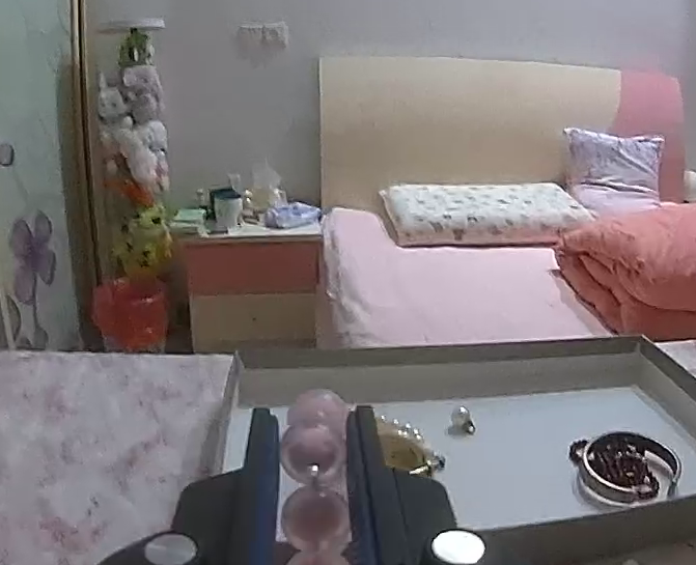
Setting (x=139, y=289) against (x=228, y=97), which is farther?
(x=228, y=97)

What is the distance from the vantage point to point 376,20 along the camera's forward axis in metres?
2.18

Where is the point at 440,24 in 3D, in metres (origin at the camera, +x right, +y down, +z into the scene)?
(0.348, -0.948, 2.201)

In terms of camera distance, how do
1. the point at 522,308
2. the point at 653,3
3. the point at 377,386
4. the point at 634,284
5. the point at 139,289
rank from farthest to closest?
the point at 653,3 > the point at 139,289 > the point at 522,308 > the point at 634,284 > the point at 377,386

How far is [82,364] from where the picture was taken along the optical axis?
1.648 ft

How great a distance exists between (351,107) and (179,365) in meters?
1.84

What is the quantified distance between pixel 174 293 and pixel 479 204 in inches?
42.39

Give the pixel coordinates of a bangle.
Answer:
(622, 468)

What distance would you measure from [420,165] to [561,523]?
207.6 cm

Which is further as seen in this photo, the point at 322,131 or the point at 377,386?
the point at 322,131

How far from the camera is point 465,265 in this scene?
1750 mm

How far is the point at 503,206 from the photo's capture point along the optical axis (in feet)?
6.57

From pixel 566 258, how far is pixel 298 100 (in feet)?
3.76

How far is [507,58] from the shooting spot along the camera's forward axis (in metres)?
2.25

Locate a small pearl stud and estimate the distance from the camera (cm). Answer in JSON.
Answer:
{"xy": [462, 421], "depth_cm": 41.5}

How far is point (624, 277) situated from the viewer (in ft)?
4.28

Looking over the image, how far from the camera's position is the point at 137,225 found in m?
2.10

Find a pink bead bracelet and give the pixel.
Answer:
(316,519)

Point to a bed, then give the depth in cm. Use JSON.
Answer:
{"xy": [472, 281], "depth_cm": 163.4}

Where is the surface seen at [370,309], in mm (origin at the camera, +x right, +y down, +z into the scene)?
(53, 62, 1466)

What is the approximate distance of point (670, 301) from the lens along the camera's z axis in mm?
1202
